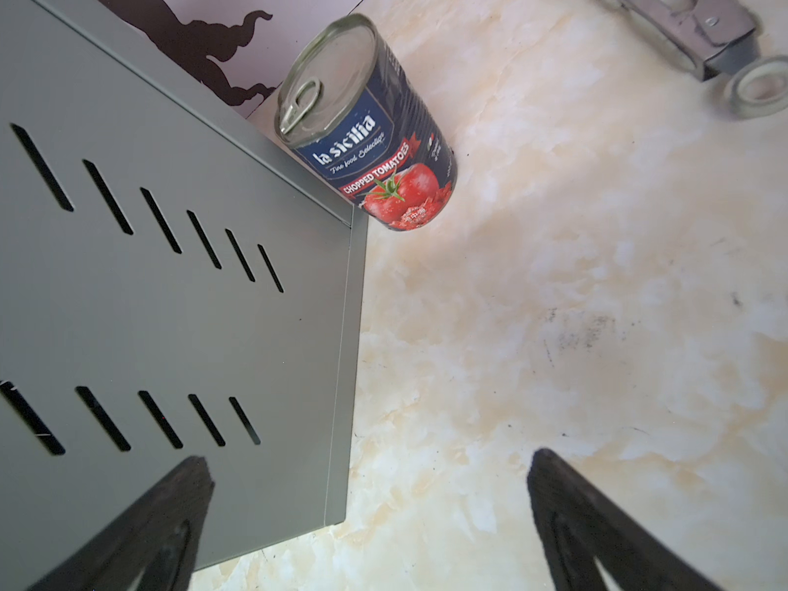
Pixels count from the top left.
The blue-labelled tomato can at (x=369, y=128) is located 5.7 inches from the end effector's fingertips.
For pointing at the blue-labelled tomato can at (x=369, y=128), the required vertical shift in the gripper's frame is up.
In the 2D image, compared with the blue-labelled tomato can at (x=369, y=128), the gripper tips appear lower.
